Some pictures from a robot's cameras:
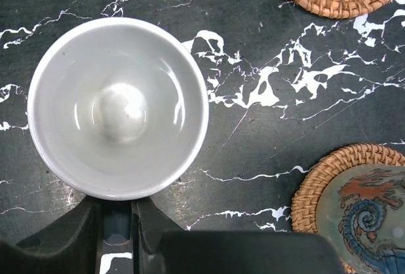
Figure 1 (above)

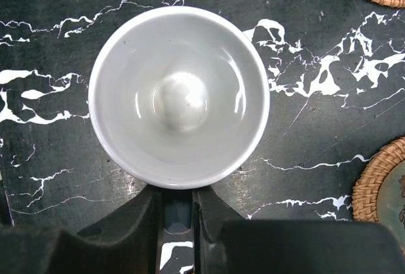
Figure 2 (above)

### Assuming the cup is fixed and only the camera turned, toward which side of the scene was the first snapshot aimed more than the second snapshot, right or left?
Right

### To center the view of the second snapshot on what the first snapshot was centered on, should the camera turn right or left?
Right

